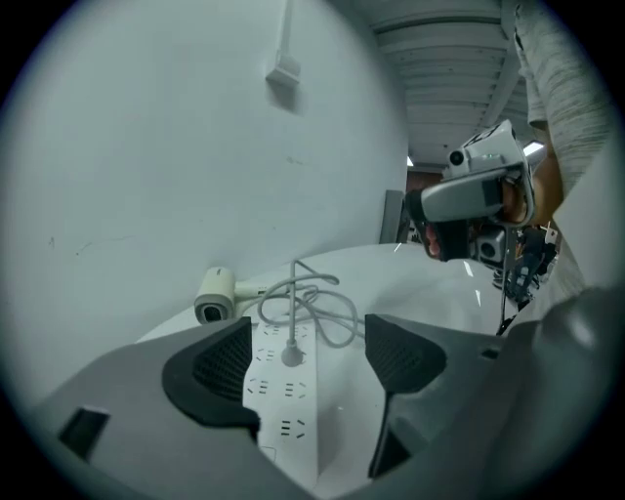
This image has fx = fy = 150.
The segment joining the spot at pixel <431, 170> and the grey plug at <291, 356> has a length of 628 cm.
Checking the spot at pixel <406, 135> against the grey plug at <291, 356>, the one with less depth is the grey plug at <291, 356>.
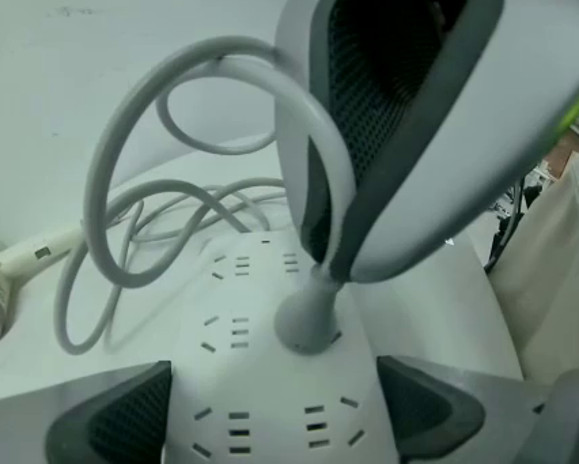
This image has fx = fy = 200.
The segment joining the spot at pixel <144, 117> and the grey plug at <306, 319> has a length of 46 cm.
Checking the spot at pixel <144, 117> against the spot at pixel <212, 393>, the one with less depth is the spot at pixel <212, 393>.
